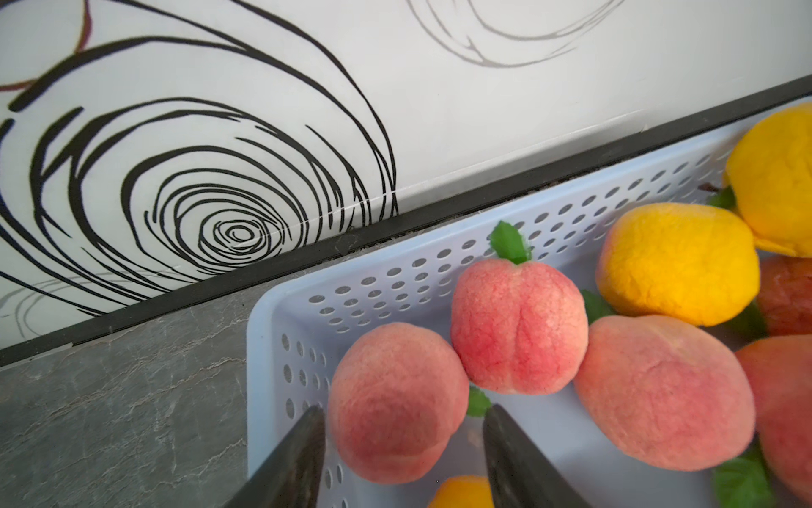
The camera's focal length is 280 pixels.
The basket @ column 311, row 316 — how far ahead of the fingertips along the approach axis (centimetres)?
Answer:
7 cm.
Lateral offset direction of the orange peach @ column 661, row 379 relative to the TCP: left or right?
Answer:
Right.
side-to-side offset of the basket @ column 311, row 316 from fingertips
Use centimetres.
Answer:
5 cm left.
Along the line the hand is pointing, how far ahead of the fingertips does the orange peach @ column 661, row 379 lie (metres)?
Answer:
0.02 m.
